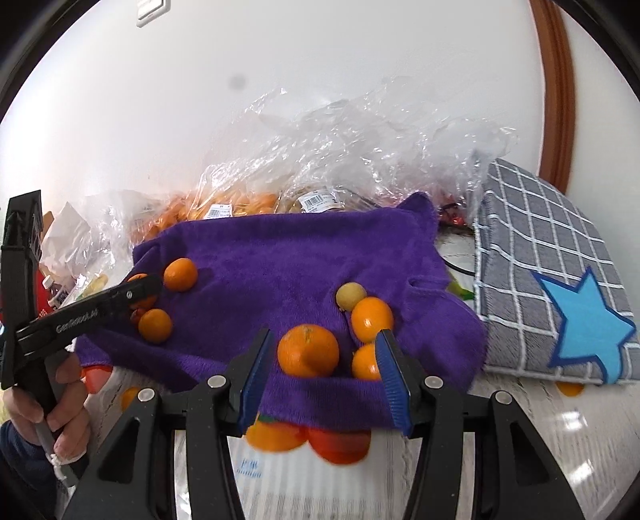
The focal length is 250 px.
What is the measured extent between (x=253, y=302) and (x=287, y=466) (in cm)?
15.1

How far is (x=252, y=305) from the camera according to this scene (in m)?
0.224

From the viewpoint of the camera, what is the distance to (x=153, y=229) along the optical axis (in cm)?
34.8

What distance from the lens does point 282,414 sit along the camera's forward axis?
13.7 cm

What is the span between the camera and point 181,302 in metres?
0.233

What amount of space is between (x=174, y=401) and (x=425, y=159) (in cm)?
30.9

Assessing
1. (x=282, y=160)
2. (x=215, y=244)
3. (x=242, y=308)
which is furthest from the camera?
(x=282, y=160)

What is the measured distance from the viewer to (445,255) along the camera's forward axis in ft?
0.866

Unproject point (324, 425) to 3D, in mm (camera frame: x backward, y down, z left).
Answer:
(-130, 94, 1)

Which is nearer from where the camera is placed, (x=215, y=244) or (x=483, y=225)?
(x=483, y=225)

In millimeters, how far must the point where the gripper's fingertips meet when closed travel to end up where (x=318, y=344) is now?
26

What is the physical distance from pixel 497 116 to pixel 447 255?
1.115ft

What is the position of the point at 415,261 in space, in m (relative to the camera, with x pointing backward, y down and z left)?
(-0.220, -0.009, -0.084)

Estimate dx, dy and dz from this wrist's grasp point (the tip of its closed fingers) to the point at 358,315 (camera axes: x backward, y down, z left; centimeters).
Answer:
(-4.7, -0.4, -2.3)

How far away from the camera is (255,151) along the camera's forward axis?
36.1 cm

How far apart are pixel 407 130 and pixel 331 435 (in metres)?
0.302

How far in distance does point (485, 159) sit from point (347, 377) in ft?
0.902

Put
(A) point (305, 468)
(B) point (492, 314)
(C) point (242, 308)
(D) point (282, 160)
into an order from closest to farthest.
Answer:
(A) point (305, 468) < (B) point (492, 314) < (C) point (242, 308) < (D) point (282, 160)

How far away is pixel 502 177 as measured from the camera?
25.9cm

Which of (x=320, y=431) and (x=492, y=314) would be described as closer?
(x=320, y=431)

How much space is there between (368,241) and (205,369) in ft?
0.701

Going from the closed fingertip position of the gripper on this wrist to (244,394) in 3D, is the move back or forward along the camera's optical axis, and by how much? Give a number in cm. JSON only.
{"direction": "back", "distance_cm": 5.7}

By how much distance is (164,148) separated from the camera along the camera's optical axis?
1.275 ft

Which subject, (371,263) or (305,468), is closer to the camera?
(305,468)

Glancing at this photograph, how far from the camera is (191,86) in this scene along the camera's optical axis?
0.316 metres

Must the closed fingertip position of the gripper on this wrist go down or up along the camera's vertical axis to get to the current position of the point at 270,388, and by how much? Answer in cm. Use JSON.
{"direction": "down", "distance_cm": 3.2}

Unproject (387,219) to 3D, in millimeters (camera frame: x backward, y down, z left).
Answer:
(-273, -60, -72)
